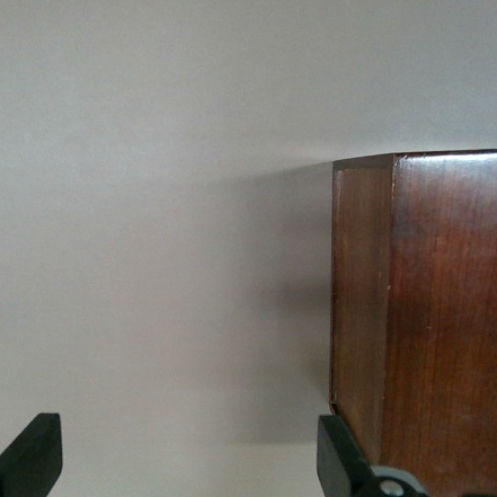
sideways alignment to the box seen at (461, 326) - Right by 0.229 metres.
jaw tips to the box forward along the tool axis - 0.224 metres.
